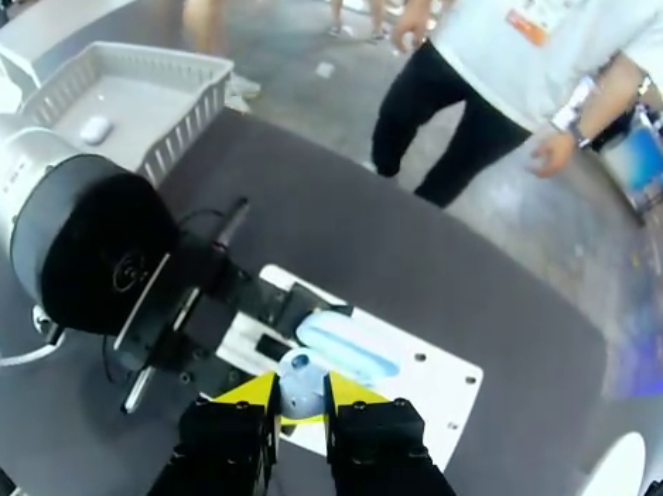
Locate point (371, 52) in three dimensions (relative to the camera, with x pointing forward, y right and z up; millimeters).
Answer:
(1711, 284, 1328)

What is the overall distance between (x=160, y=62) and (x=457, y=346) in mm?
578

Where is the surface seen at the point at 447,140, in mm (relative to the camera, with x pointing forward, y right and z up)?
(1495, 641, 598)

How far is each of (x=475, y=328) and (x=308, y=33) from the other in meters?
2.124

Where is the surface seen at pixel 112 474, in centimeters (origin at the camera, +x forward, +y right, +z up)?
(19.2, -24.3, -25.0)

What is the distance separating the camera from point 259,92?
137.3 cm

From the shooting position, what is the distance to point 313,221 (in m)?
0.348

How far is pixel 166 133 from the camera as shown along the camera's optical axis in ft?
0.889

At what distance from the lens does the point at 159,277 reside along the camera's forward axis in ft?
0.418

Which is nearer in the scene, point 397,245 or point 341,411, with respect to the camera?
point 341,411

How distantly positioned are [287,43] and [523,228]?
1.796 meters

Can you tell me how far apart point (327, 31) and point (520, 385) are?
2263 millimetres

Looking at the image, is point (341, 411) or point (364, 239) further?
point (364, 239)

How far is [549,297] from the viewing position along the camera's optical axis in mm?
387

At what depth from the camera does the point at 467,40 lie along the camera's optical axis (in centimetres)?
45.2

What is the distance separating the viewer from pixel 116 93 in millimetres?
368

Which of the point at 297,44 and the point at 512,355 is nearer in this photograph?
the point at 512,355

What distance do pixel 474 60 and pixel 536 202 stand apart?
1.370 m

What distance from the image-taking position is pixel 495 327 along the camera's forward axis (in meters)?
0.349

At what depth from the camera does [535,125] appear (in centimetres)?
51.4

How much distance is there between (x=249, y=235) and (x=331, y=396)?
25.4 centimetres

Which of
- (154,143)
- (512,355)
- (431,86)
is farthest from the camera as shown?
(431,86)

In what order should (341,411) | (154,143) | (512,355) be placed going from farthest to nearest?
(512,355) → (154,143) → (341,411)
